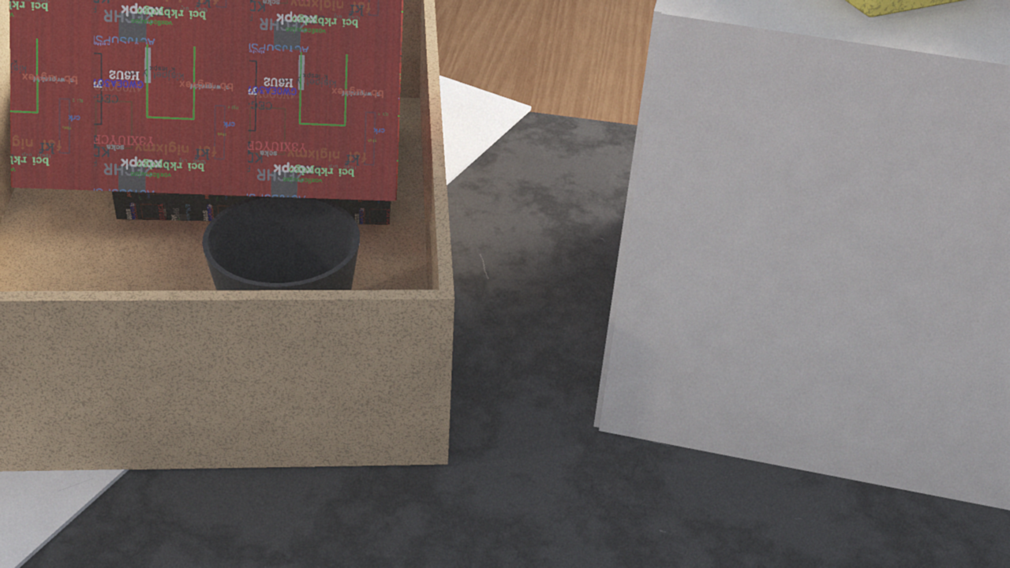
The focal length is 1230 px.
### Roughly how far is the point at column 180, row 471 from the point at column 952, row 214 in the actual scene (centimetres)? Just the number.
42.3

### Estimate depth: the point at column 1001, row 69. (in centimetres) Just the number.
53.5

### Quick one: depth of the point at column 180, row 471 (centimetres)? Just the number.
67.8

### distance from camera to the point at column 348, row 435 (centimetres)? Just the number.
66.9

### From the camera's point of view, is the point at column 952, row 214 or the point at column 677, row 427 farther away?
point at column 677, row 427

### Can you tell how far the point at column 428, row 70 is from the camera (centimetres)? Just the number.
79.0

